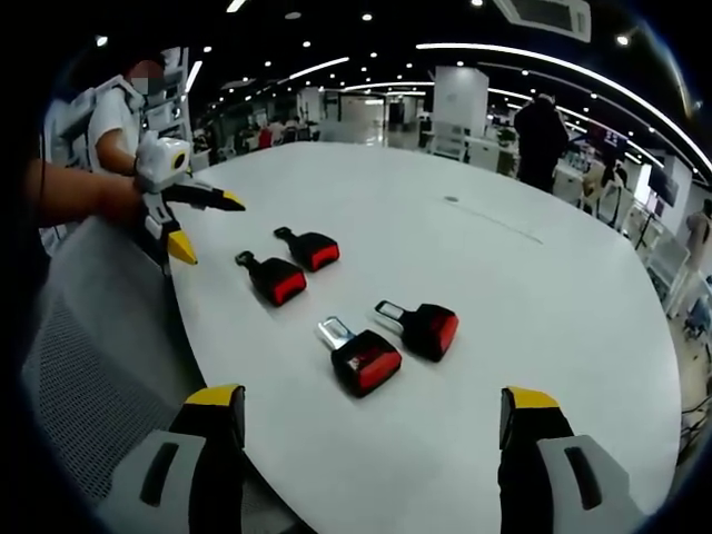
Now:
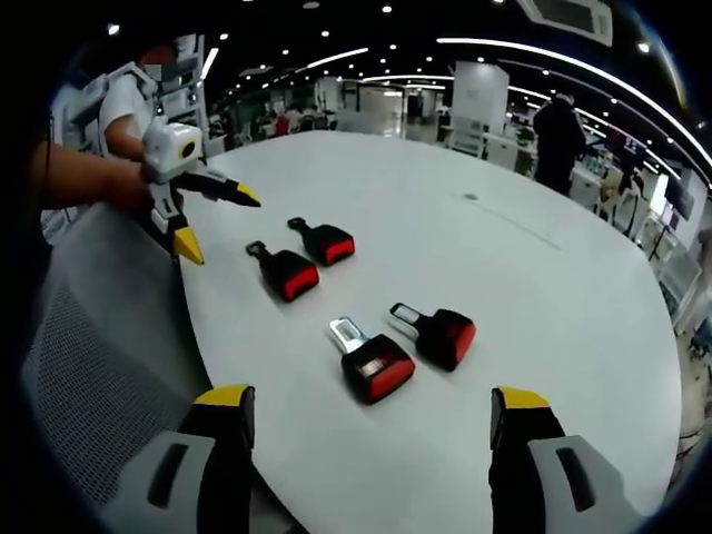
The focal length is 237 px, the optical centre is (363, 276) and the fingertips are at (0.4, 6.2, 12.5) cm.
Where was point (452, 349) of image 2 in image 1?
[436, 341]
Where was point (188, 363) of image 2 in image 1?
[181, 368]
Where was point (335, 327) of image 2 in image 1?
[323, 327]
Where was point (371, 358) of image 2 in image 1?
[359, 353]
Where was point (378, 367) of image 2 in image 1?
[366, 361]
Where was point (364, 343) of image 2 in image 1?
[351, 339]
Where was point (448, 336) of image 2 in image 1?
[432, 329]
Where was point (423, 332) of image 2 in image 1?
[407, 326]
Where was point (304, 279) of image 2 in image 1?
[292, 284]
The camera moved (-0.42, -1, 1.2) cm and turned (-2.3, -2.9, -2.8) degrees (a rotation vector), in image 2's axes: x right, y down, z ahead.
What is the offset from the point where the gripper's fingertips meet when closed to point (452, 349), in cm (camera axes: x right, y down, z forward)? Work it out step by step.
Match in image 1: (436, 341)
Lens distortion: too large to triangulate
Estimated depth ≈ 19.6 cm
Right of the camera ≈ 8.0 cm
Down from the camera ≈ 6.6 cm
Offset = (right, down, depth) − fingertips = (8.0, 6.6, 19.6) − (0.4, 6.2, 12.5) = (7.6, 0.4, 7.1) cm
Between the fingers? no
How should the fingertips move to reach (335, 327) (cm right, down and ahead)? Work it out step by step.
Match in image 1: (323, 327)
Lens distortion: small
Without the rotation = (323, 327) rotated by (2.3, 2.9, 2.8) degrees = (333, 315)
Parallax in y = 315 − 327 = -12 px
Pixels from centre = 315 − 276 = 39 px
Depth = (focal length × move down − pixels from centre × move ahead) ÷ parallax = (237 × (-1) − 39 × 1.2) ÷ (-12) = (-237 − 46.8) ÷ (-12) = -283.8 ÷ (-12) = 23.7 cm
Right of the camera = (x − centre x) × depth ÷ focal length = (335 − 363) × 23.7 ÷ 237 = -2.8 cm
Down from the camera = (y − centre y) × depth ÷ focal length = (327 − 276) × 23.7 ÷ 237 = 5.1 cm
Offset = (right, down, depth) − fingertips = (-2.8, 5.1, 23.7) − (0.4, 6.2, 12.5) = (-3.2, -1.1, 11.2) cm
Between the fingers? no
